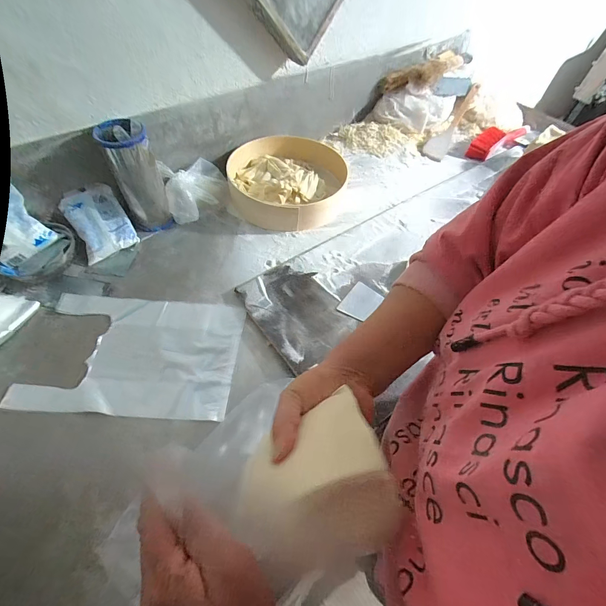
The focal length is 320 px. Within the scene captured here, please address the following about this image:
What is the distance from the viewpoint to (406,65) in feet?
3.705

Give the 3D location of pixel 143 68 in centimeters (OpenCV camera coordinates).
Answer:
(-30.0, -44.0, 60.2)

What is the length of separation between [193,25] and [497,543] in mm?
820

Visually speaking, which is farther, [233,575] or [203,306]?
[203,306]

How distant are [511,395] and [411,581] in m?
0.137

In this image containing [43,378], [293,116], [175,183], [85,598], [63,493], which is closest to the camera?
[85,598]

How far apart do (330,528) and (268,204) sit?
0.638 m

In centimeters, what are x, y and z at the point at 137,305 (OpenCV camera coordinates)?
(-32.0, 0.5, 61.9)

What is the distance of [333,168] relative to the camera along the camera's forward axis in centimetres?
95.3

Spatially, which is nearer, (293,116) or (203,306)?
(203,306)

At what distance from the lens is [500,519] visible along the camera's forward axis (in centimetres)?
15.3

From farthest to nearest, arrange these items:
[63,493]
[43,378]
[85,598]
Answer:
1. [43,378]
2. [63,493]
3. [85,598]

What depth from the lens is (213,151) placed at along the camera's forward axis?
81.4 cm

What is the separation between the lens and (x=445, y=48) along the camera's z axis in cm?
129.9

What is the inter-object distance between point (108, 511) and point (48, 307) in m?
0.394

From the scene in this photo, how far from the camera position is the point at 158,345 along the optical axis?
0.571 m

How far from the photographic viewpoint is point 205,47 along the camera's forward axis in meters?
0.636

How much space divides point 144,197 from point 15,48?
276 millimetres

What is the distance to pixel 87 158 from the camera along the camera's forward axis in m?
0.621

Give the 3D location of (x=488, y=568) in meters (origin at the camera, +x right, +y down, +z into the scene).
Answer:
(0.089, 0.128, 0.153)

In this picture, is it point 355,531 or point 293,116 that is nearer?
point 355,531

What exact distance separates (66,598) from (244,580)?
36.2 centimetres

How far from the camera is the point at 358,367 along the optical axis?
0.989 feet
